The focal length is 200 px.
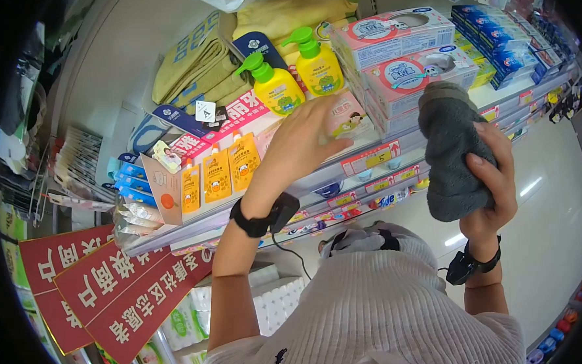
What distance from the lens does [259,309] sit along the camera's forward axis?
0.85 m

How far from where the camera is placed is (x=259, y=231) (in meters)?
0.28

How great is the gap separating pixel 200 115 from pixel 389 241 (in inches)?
18.07

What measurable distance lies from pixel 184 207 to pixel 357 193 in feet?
1.57

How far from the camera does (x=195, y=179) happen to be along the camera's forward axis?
1.454 ft

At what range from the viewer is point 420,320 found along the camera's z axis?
14.7 cm

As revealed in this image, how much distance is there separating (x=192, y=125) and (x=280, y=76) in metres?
0.21

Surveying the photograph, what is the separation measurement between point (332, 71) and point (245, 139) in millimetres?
215

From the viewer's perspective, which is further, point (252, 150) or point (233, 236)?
point (252, 150)

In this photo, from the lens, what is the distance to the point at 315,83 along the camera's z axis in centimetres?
31.2

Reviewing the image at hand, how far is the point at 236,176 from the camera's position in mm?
387

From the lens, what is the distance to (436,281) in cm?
25.1

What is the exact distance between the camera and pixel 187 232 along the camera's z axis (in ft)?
1.50

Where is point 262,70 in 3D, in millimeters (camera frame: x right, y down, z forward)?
(-45, -166, 266)

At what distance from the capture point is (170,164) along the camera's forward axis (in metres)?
0.43

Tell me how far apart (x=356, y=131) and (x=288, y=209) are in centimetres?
16.0

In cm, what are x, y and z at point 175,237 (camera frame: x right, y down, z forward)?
(-32.5, 15.5, 48.4)

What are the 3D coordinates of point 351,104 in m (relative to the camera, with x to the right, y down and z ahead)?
(0.100, -0.130, 0.311)

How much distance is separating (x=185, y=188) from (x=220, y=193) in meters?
0.13
